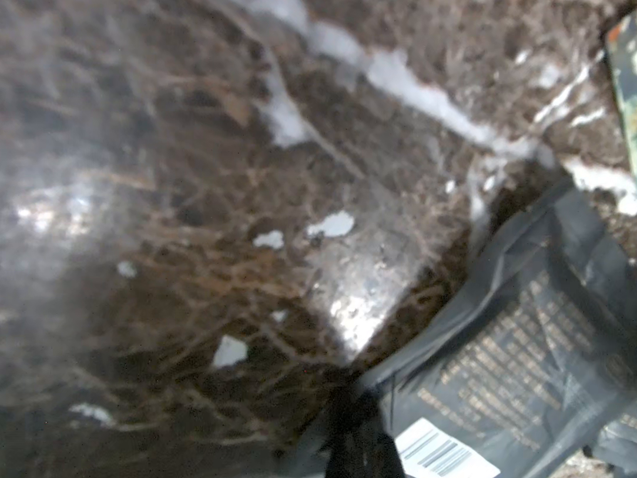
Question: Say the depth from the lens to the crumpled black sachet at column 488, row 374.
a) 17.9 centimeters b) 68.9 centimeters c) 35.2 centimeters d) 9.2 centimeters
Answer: d) 9.2 centimeters

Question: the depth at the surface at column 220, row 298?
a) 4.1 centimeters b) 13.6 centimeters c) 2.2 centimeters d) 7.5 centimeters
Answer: d) 7.5 centimeters

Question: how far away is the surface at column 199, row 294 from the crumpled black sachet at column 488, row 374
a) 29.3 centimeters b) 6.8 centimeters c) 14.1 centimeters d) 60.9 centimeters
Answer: b) 6.8 centimeters

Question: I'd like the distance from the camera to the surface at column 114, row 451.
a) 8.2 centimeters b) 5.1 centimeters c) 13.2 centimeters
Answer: a) 8.2 centimeters

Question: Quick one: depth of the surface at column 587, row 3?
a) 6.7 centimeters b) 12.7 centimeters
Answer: a) 6.7 centimeters

